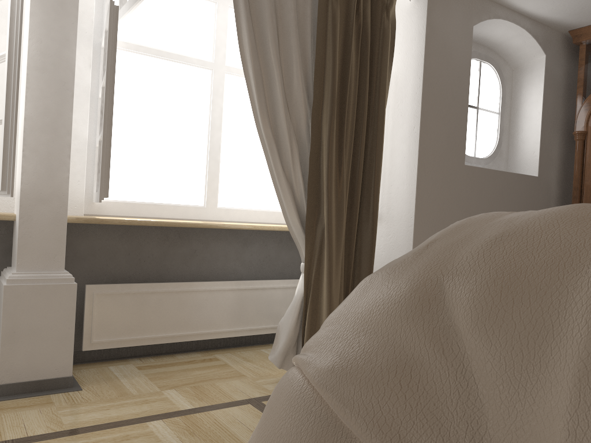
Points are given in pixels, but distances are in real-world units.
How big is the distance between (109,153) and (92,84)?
0.80 metres

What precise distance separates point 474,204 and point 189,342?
198cm

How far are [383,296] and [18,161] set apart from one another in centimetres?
242

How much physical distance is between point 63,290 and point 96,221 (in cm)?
39

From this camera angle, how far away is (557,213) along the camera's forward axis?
18.1 inches

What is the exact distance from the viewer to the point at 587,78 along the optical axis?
3.57 meters

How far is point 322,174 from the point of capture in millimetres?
2671

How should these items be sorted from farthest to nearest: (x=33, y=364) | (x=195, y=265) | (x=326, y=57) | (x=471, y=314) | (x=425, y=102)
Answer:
1. (x=195, y=265)
2. (x=425, y=102)
3. (x=326, y=57)
4. (x=33, y=364)
5. (x=471, y=314)

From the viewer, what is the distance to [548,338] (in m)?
0.33

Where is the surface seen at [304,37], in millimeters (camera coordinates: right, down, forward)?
(47, -962, 2672)

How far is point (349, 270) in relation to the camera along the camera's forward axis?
2.86m

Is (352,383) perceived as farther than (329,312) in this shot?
No

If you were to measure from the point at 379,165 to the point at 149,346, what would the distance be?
1.70 metres

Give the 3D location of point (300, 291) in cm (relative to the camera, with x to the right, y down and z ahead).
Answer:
(3, 37, 271)

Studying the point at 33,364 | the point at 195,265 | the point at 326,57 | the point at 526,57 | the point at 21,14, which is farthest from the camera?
the point at 526,57

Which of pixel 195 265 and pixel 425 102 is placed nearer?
pixel 425 102

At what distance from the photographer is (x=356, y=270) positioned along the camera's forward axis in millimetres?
2853

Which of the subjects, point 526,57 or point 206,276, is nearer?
point 206,276

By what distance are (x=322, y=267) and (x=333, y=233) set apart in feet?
0.63

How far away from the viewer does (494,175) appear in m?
3.32

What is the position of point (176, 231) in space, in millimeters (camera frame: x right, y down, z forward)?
(-717, 61, 3077)

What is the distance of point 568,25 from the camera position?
140 inches

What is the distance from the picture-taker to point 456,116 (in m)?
3.09
